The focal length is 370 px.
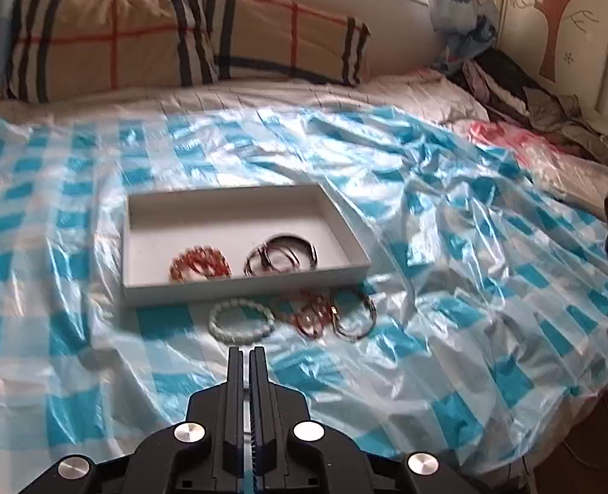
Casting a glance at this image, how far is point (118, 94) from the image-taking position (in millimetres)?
889

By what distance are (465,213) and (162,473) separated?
0.661 metres

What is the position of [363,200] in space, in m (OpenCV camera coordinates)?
(0.098, -0.075, 0.595)

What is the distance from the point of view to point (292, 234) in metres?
0.522

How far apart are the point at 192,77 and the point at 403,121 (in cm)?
61.4

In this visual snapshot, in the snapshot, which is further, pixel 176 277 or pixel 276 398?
pixel 176 277

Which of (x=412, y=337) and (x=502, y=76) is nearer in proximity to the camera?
(x=412, y=337)

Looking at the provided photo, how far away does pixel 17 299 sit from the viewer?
321 mm

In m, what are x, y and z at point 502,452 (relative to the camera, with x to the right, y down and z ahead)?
(0.212, 0.199, 0.295)

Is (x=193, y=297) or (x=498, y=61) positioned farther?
(x=498, y=61)

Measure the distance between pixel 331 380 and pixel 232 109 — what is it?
2.592 ft

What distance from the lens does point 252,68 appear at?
1069 mm

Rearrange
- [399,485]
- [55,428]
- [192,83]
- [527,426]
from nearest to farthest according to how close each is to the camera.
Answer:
[399,485] < [55,428] < [527,426] < [192,83]

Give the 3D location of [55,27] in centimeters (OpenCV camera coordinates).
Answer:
(-65.5, -63.7, 73.1)

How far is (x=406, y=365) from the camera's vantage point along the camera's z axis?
1.145 ft

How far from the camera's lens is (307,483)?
0.066 m

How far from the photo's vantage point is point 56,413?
0.779ft

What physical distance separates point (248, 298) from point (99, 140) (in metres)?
0.572

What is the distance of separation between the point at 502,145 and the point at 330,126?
64.1 centimetres

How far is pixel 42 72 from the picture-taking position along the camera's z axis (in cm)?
76.4

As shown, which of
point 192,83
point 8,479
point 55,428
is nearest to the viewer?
point 8,479

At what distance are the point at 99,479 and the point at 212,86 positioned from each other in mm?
1107

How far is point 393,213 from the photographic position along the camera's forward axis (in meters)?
0.556
